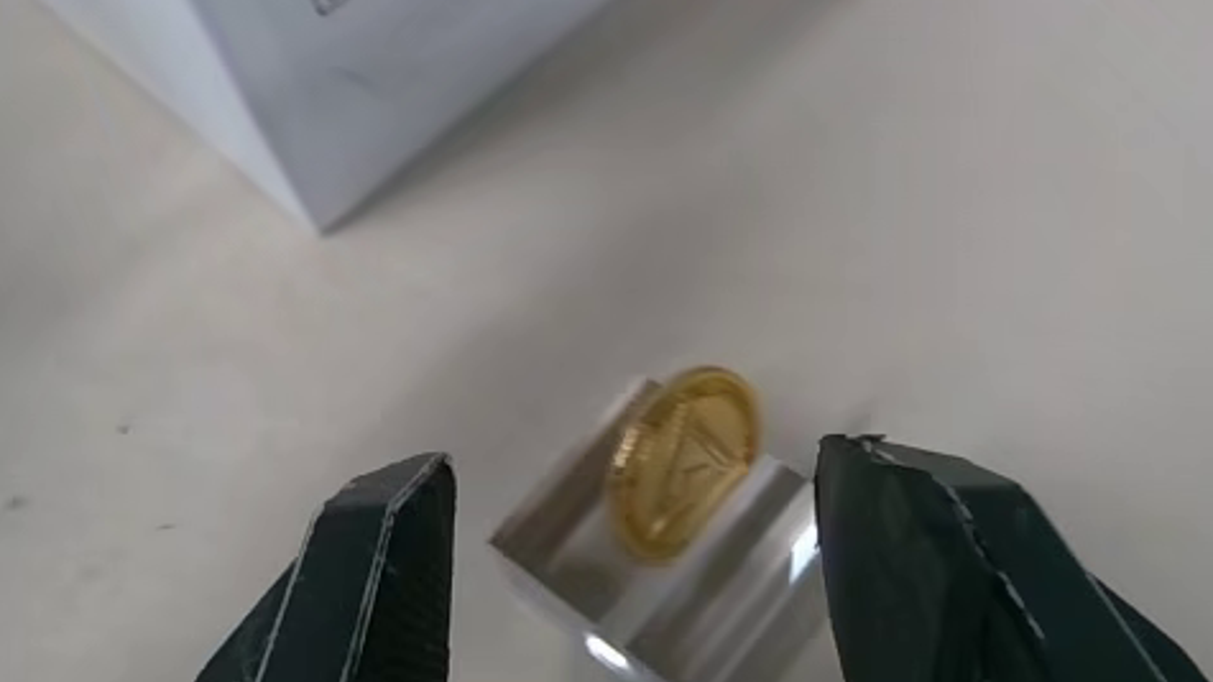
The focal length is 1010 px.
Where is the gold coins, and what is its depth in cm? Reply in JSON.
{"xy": [685, 461], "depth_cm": 12.5}
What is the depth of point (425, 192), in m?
0.168
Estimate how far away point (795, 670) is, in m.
0.118
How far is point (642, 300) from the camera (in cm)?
15.2
